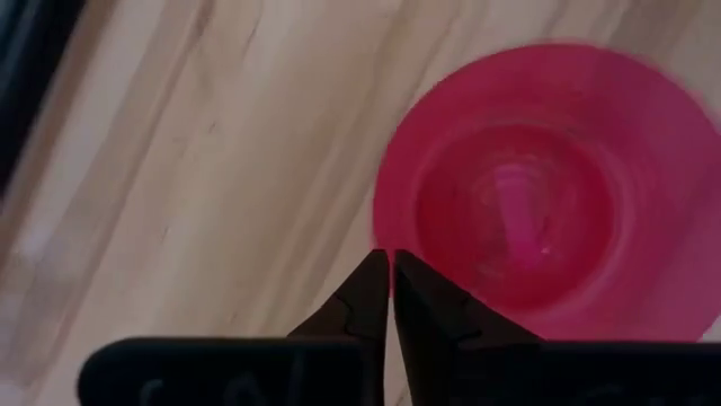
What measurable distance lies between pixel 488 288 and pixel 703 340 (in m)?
0.089

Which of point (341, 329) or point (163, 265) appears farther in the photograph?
point (163, 265)

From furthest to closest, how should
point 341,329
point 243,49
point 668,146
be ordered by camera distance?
point 243,49
point 668,146
point 341,329

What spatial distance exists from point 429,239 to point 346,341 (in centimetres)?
13.7

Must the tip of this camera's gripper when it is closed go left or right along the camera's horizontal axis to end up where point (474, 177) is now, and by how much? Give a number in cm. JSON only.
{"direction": "right", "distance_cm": 4.1}

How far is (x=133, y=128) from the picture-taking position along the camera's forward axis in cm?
19.0

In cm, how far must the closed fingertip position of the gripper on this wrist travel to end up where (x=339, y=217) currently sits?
7.0

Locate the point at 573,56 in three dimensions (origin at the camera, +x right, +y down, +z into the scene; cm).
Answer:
(9.2, -6.5, 15.7)

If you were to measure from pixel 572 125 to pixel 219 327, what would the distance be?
19.2 centimetres

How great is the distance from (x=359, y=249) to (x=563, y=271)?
0.093 metres

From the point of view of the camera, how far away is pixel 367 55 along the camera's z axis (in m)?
0.173

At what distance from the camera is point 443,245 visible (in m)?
0.168

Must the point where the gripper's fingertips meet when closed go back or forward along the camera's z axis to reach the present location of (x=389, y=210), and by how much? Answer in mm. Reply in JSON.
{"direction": "forward", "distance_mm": 62}

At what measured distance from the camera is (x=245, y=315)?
0.181 m

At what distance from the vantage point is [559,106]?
15.9cm

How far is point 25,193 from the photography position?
0.199 m

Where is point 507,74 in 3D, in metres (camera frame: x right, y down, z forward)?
(0.064, -0.058, 0.161)

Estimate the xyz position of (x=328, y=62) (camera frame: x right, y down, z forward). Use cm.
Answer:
(-1.7, -6.9, 17.5)

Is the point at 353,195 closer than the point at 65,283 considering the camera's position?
Yes

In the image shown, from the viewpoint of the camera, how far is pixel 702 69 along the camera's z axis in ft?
0.496

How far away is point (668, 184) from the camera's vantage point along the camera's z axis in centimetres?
15.5

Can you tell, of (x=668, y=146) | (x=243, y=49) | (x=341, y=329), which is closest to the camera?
(x=341, y=329)

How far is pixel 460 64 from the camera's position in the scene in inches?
6.52

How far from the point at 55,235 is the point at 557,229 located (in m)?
0.257

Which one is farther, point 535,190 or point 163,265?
point 163,265

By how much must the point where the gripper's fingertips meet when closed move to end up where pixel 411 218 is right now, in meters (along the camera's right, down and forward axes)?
(0.012, -0.014, 0.061)

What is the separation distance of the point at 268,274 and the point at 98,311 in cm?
9.9
